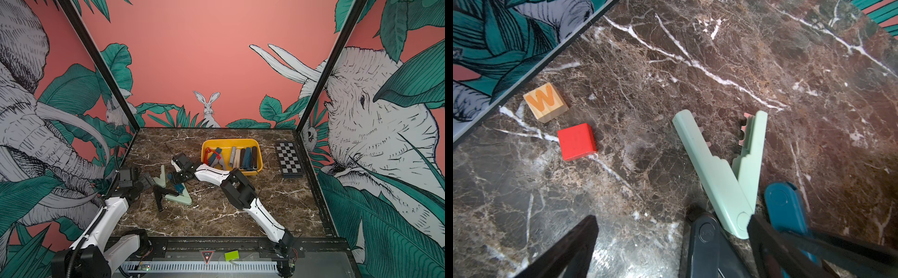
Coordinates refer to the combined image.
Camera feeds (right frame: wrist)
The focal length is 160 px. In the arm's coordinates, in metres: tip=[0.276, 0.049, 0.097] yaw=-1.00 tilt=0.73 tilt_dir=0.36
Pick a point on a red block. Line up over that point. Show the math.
Red block: at (577, 142)
Spot straight below the gripper: (657, 201)
Offset right in the image ≈ -0.086 m
Offset up in the image ≈ 0.058 m
Image right, in the arm's axes = (cos(yaw), sin(yaw)) = (cos(-1.00), sin(-1.00)) = (0.540, -0.841)
Image up, in the arm's axes = (-sin(yaw), cos(yaw)) = (0.841, 0.540)
Move = offset right × image right + offset up × image up = -0.086 × (0.540, -0.841) + 0.058 × (0.841, 0.540) = (0.002, 0.104) m
Goal = tip + move = (0.276, 0.049) + (0.002, 0.104) = (0.278, 0.153) m
Distance to move = √(0.002² + 0.104²) = 0.104 m
Lined up to begin with (within 0.02 m)? 0.104 ≥ 0.02, so no
